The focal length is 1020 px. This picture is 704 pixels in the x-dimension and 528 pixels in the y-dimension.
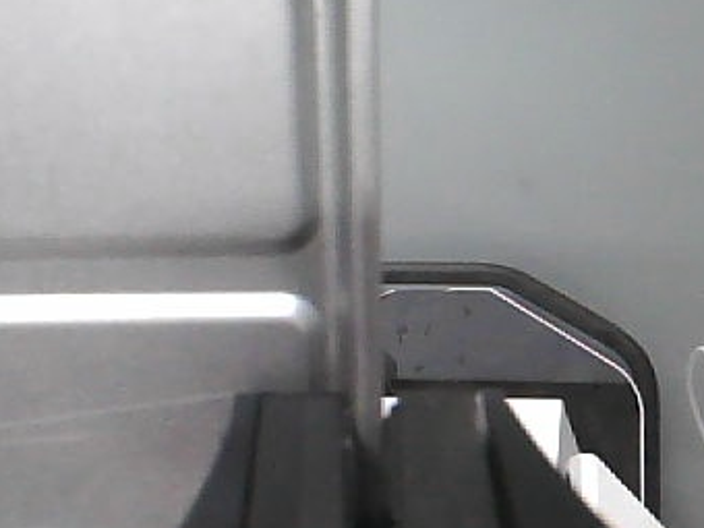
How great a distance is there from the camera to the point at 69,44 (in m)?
0.125

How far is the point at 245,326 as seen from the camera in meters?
0.125

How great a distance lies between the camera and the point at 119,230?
125mm

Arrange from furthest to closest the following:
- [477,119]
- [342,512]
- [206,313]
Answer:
[477,119]
[206,313]
[342,512]

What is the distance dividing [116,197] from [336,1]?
0.037 metres

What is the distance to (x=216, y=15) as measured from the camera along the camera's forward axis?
4.91 inches

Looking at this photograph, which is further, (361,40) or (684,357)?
(684,357)

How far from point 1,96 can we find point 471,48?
82.2 cm

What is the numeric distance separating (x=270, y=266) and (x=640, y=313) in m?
0.943

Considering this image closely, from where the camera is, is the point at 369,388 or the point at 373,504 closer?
the point at 373,504

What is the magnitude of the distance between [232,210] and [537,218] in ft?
3.046

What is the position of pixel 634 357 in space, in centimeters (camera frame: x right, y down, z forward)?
(24.7, 8.1, 90.4)

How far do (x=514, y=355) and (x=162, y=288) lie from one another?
83.2cm

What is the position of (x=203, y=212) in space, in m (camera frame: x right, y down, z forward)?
(-0.018, -0.006, 0.126)

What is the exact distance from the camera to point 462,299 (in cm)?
97.1

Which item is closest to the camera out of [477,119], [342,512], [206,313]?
[342,512]

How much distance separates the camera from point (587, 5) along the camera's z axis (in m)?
0.889

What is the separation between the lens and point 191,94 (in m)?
0.125

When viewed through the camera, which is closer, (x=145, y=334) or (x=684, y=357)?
(x=145, y=334)

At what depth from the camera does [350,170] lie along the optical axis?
131 millimetres

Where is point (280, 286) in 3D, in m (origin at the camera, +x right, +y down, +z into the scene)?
(-0.009, 0.003, 0.128)

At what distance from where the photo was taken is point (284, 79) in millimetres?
127

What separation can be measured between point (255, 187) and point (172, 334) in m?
0.021
